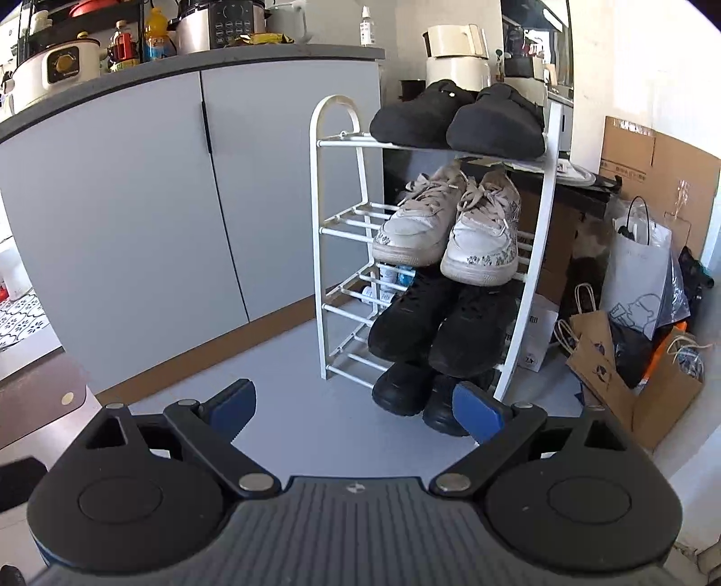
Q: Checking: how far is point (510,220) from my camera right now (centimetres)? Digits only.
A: 45.9
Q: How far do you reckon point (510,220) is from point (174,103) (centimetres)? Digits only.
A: 67.2
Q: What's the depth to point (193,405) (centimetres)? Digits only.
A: 8.9
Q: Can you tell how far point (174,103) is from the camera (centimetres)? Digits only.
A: 51.4
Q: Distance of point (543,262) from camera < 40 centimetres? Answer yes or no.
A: no
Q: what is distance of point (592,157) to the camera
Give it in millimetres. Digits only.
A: 850
